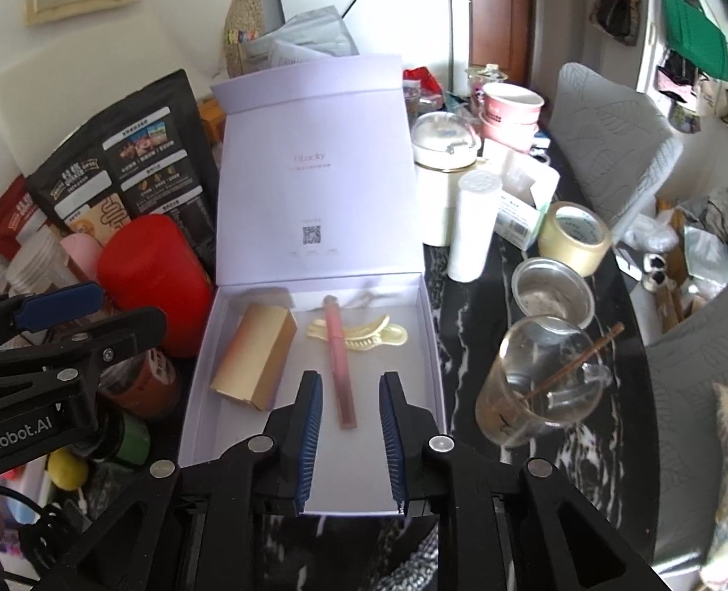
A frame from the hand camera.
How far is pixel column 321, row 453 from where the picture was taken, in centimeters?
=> 28.0 cm
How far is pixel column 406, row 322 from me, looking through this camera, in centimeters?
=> 35.7 cm
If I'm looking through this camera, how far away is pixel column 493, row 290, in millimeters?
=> 380 mm
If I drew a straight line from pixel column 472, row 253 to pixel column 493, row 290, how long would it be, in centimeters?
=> 6.1 cm
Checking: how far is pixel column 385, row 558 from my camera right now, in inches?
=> 8.5 in
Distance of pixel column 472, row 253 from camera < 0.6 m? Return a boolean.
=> true
